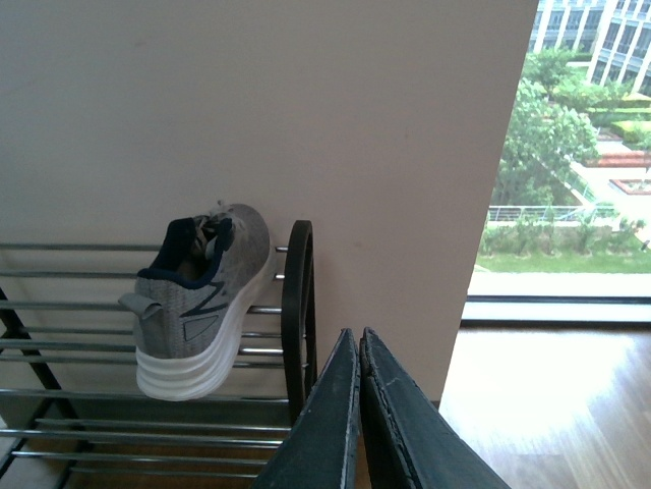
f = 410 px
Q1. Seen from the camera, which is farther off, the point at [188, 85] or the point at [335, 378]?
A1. the point at [188, 85]

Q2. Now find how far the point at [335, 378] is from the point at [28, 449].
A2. The distance is about 900 mm.

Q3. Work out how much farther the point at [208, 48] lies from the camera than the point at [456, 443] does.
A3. The point at [208, 48] is farther by 365 mm.

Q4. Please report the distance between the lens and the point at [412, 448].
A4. Somewhere near 62 mm.

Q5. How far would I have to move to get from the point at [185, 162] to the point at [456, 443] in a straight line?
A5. 492 mm or so.

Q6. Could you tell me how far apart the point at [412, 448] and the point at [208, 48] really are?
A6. Around 462 mm, point to point.

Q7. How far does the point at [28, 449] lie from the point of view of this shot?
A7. Maybe 721 mm.

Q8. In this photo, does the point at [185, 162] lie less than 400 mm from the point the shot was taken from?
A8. no

